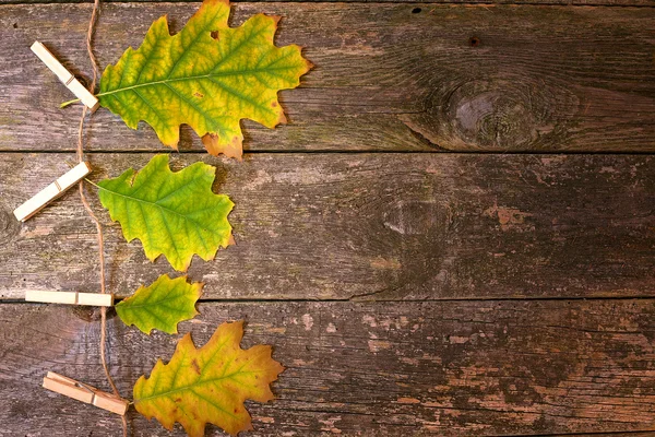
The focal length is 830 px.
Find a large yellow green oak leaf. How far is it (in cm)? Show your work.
Location: (169, 211)
Edge pixels: (98, 182), (230, 235)
Size in pixels = √((230 − 98)² + (235 − 182)²) = 142 px
Physical size ≈ 11.6 cm
Distance from the camera = focal length × physical size ÷ size in pixels = 830 × 11.6 ÷ 142 = 67.8 cm
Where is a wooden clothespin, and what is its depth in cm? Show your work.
Location: (70, 298)
Edge pixels: (25, 295), (112, 300)
Size in pixels = √((112 − 25)² + (300 − 295)²) = 87 px
Physical size ≈ 7.2 cm
Distance from the camera = focal length × physical size ÷ size in pixels = 830 × 7.2 ÷ 87 = 68.7 cm
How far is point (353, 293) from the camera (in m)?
0.69
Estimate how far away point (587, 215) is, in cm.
69.8
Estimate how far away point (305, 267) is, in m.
0.69
